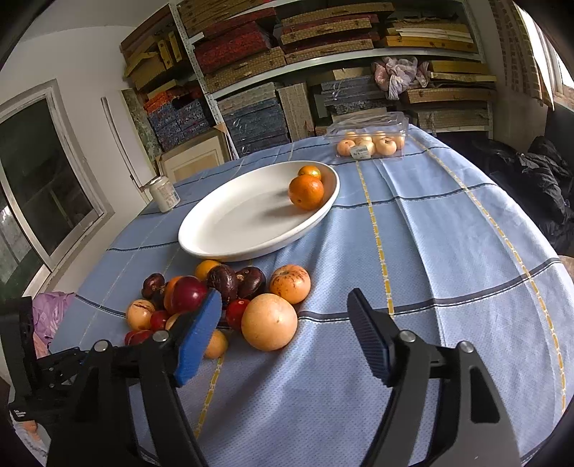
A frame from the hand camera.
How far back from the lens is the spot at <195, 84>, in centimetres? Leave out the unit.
139.8
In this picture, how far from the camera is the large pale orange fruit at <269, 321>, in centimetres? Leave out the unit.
16.0
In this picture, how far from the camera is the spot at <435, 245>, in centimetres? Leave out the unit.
19.4
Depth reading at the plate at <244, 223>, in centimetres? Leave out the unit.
33.9
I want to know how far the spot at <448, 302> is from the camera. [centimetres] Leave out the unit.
14.3
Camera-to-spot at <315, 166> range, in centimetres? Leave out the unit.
36.3
